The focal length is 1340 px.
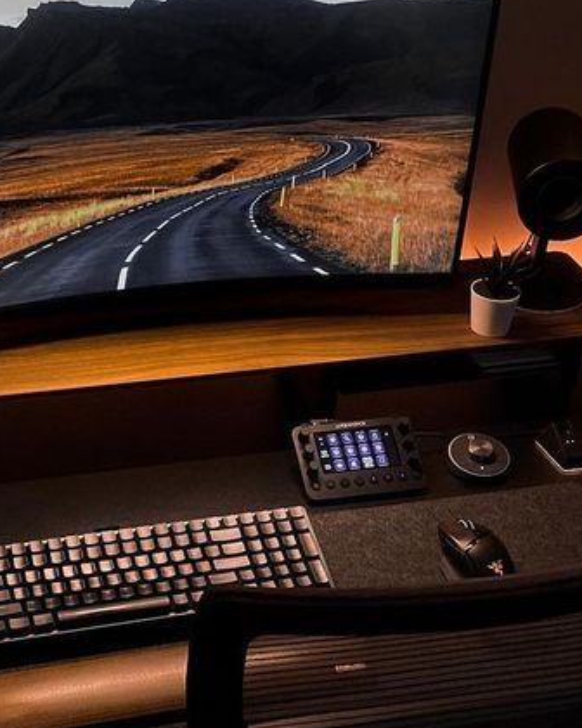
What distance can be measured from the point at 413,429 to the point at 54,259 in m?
0.55

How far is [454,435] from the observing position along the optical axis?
1.89 m

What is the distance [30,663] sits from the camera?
1481 millimetres

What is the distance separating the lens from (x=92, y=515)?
171 centimetres

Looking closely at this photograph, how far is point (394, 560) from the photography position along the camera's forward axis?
1.66m

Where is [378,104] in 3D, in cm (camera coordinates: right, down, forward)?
(12, -34, 180)

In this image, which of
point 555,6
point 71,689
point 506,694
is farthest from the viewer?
point 555,6

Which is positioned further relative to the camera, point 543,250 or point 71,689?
point 543,250

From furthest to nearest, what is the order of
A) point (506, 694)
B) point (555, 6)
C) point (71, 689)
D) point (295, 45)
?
1. point (555, 6)
2. point (295, 45)
3. point (71, 689)
4. point (506, 694)

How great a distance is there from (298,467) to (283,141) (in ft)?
1.42

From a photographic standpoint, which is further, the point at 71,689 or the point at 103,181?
the point at 103,181

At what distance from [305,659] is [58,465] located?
2.92ft

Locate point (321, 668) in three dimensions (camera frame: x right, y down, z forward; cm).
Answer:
(2, 22, 98)

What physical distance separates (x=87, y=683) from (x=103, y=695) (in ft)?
0.08

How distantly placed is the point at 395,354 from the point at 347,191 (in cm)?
24

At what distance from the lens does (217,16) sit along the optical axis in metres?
1.69

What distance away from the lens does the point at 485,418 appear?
1.96 m

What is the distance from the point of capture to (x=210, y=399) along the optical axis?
2.00 metres

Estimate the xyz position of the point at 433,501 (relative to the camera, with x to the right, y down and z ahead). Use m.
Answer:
(0.19, 0.18, 1.78)

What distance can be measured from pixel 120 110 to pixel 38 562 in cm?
58

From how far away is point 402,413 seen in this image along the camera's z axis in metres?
1.97

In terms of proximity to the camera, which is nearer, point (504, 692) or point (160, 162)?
point (504, 692)

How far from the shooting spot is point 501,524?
1745 millimetres
